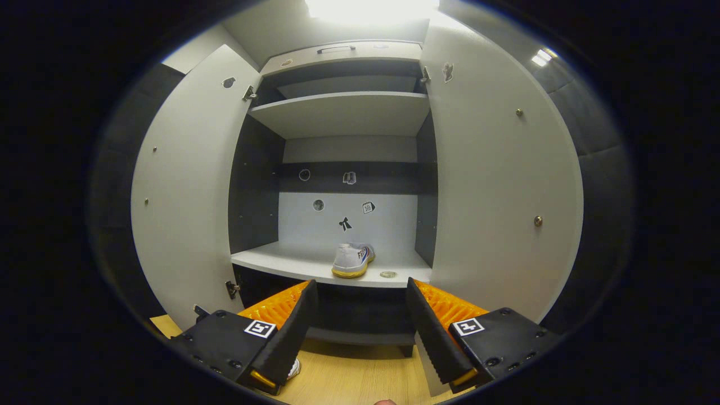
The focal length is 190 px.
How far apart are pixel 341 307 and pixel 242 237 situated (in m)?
0.365

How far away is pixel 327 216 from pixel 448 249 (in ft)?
1.375

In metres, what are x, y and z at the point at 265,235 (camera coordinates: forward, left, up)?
(0.517, 0.312, -0.106)

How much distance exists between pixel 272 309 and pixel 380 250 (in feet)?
1.654

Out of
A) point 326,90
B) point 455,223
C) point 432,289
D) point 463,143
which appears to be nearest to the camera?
point 432,289

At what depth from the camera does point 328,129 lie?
525 mm

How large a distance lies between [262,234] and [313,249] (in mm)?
173

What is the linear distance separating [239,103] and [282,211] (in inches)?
17.11

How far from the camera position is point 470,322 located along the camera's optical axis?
61mm

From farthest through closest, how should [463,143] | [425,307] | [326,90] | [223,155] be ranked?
1. [326,90]
2. [223,155]
3. [463,143]
4. [425,307]

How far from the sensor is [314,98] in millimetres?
343

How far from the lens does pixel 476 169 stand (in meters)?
0.178

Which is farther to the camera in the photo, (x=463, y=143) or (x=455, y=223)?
(x=455, y=223)

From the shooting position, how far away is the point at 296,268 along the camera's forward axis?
0.348 m

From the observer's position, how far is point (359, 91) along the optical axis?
0.335m

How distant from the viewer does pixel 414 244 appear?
56.3 cm

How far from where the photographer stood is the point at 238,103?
294 mm

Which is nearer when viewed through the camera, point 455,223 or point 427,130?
point 455,223

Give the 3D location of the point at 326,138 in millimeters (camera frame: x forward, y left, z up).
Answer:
(585, 126, 272)

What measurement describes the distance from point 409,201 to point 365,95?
0.381 m

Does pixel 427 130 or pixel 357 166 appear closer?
pixel 427 130

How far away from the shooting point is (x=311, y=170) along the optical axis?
58.8 cm

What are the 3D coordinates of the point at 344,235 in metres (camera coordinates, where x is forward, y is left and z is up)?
(0.580, 0.057, -0.107)
